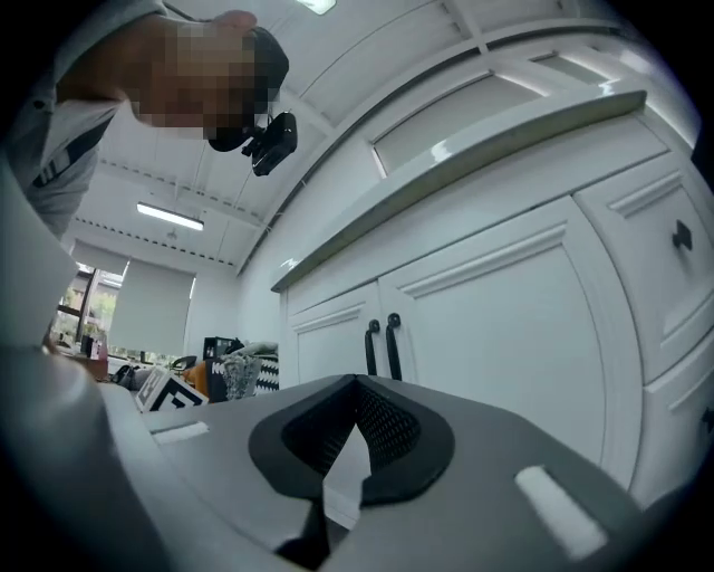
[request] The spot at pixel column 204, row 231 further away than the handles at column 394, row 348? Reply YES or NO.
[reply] YES
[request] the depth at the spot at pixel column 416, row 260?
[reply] I'd say 0.226 m.
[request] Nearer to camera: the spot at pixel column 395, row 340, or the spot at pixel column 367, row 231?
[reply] The spot at pixel column 395, row 340 is closer.
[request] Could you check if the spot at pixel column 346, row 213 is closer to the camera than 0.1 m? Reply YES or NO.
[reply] NO
